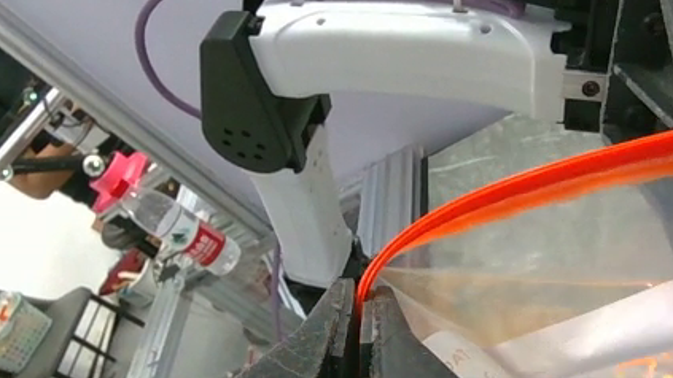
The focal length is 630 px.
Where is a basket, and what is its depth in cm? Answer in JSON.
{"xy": [11, 350], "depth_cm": 238.7}
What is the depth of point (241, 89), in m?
0.372
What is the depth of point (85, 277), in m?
2.836
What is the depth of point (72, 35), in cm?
78.2
